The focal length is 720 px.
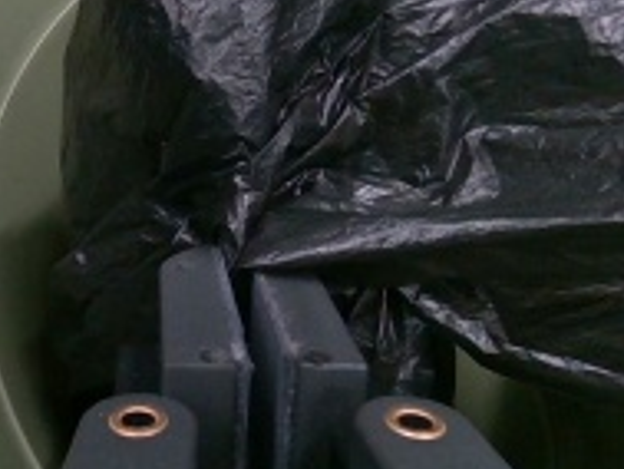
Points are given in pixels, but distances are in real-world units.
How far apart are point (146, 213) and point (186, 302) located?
35 mm

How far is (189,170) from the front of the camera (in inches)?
4.50

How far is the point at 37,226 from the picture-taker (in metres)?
0.155

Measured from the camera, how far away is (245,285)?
0.100 meters

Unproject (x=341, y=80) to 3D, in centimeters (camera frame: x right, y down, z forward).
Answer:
(0.4, -2.4, 11.5)

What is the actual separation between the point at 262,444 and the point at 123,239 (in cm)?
5.2

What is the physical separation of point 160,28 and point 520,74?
54mm

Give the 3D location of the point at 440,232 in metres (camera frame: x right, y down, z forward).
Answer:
(0.016, 0.000, 0.097)

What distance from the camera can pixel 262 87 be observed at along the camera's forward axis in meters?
0.112

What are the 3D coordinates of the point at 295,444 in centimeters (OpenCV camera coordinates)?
(-0.2, 2.3, 8.0)

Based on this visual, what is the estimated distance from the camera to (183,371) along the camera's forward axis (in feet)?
0.251

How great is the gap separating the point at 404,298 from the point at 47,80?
0.102 metres

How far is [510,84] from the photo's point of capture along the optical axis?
105 mm

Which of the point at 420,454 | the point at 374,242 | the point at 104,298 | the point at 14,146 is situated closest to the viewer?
the point at 420,454

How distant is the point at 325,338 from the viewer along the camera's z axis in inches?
3.29

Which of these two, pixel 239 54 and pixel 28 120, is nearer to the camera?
pixel 239 54

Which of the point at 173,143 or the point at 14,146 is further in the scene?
the point at 14,146

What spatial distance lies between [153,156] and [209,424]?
0.192 feet

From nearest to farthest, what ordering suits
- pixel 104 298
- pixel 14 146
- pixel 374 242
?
pixel 374 242
pixel 104 298
pixel 14 146

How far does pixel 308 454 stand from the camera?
0.264ft

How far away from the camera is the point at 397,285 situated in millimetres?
101
